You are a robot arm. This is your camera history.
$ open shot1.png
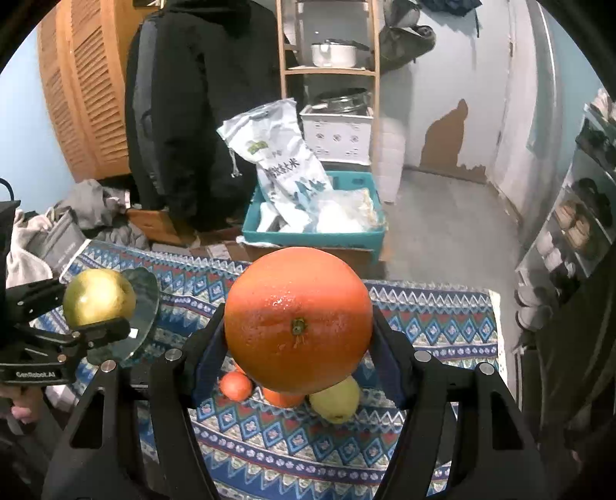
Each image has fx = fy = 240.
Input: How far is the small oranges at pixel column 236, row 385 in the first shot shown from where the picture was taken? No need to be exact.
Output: 0.28 meters.
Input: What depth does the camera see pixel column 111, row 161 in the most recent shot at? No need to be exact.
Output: 0.74 meters.
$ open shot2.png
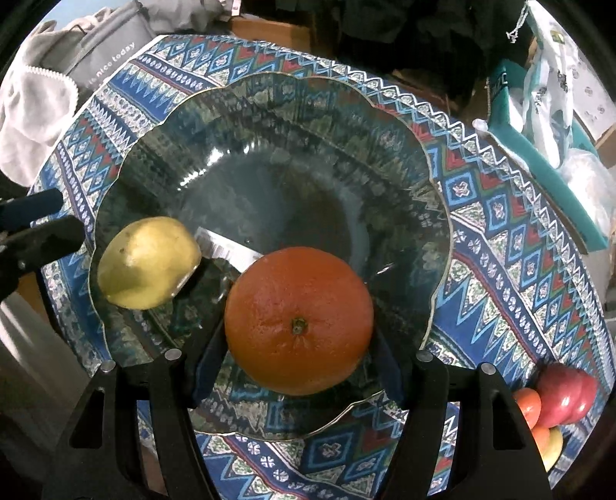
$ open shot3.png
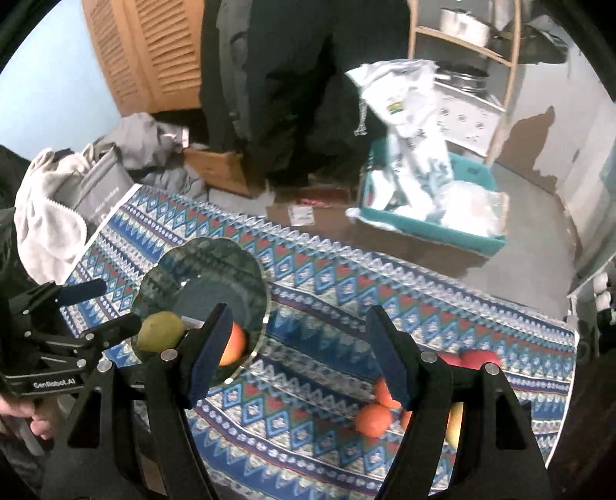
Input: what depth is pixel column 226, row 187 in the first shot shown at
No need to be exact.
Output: 0.70 meters.
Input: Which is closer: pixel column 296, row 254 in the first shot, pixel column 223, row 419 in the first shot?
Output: Pixel column 296, row 254 in the first shot.
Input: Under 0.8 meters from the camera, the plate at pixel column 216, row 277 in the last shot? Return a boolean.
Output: True
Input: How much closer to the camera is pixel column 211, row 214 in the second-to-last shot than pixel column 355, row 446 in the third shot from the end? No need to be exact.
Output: 0.05 meters.
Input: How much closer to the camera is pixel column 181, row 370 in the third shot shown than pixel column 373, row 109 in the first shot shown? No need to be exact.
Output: 0.53 meters.
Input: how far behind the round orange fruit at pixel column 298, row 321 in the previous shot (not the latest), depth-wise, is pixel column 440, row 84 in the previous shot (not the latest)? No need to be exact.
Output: 0.35 meters.
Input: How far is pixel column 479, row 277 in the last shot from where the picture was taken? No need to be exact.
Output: 0.69 meters.
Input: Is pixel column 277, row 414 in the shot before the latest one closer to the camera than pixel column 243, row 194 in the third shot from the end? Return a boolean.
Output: True
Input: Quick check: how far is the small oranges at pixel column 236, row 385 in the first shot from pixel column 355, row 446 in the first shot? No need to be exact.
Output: 0.19 meters.
